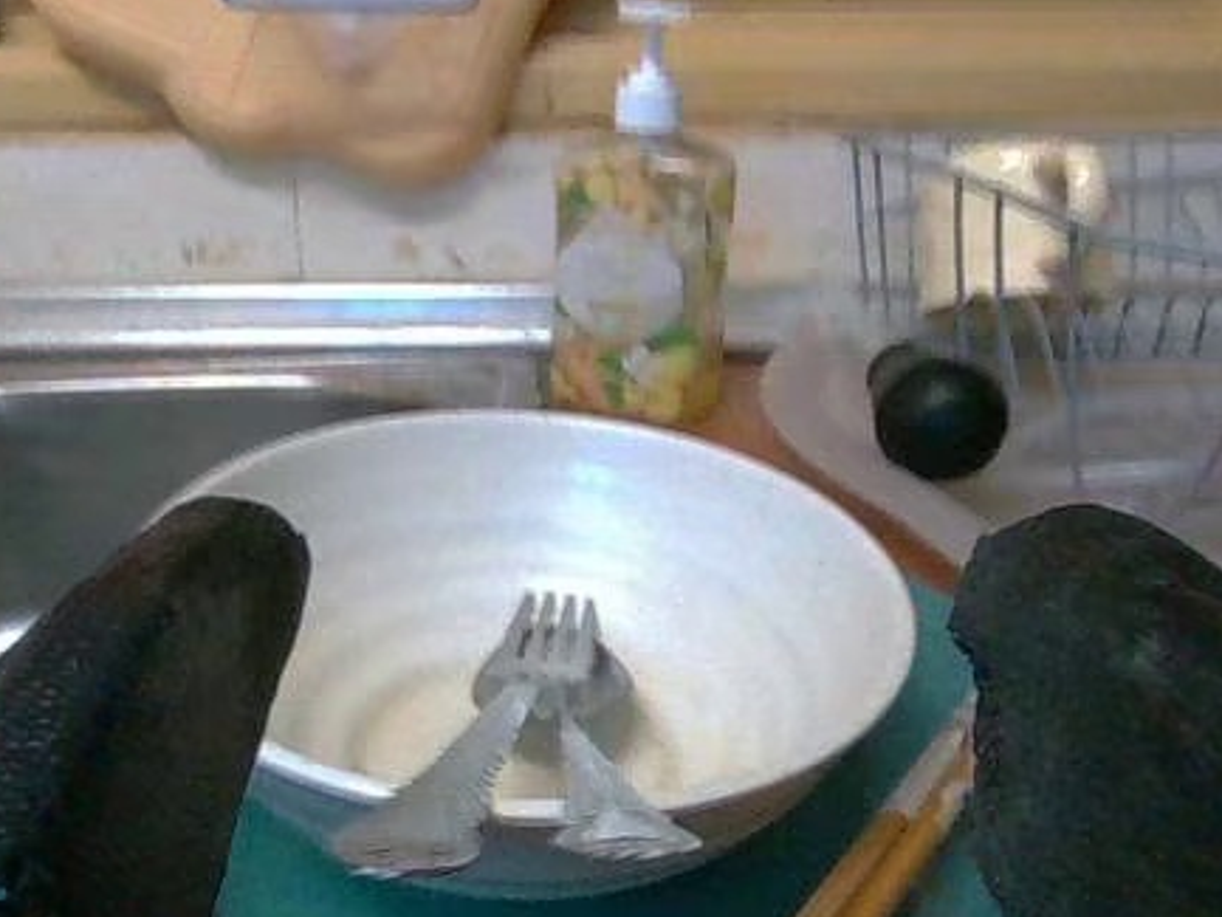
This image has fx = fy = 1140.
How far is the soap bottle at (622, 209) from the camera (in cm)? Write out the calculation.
Actual span ≈ 7.9 cm
Edges: (556, 207), (730, 214)
Apparent span = √((730 - 556)² + (214 - 207)²) = 174 px
Distance from the camera = focal length × actual span / apparent span = 1140 × 7.9 / 174 = 51.8 cm
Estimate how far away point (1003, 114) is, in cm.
61.6
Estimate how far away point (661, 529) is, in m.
0.307
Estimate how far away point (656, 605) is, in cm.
30.2
